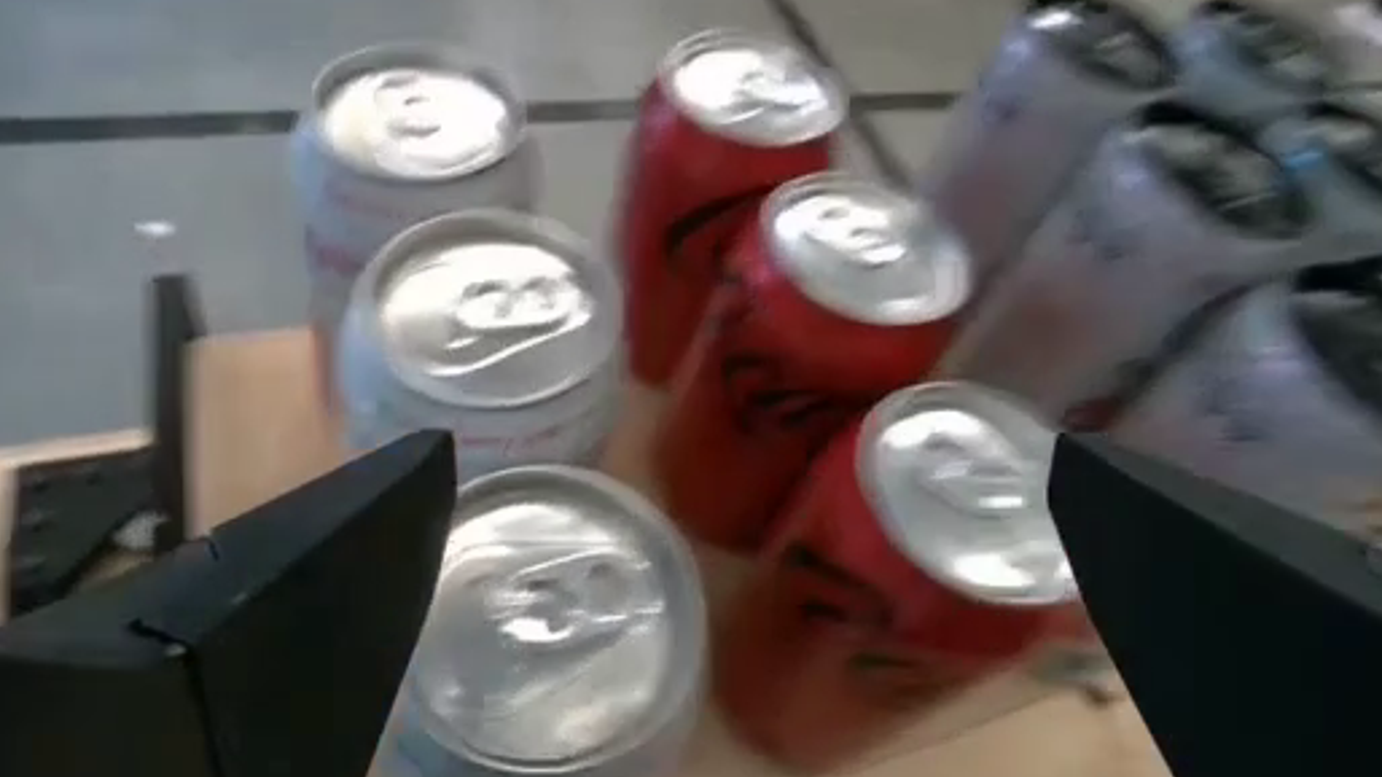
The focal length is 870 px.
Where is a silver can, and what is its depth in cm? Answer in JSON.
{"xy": [482, 323], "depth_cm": 18.6}
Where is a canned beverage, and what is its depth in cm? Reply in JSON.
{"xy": [842, 291], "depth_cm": 21.3}
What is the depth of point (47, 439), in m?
1.276
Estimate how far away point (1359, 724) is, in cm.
6.4
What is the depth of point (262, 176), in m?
1.709
